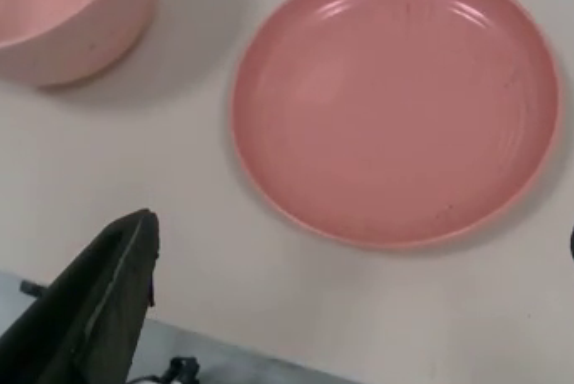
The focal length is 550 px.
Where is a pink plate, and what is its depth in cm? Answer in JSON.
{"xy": [395, 101], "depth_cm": 32.9}
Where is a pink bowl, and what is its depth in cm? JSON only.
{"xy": [27, 9], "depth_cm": 36.4}
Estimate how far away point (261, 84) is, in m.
0.33
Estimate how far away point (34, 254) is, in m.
0.31
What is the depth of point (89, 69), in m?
0.32
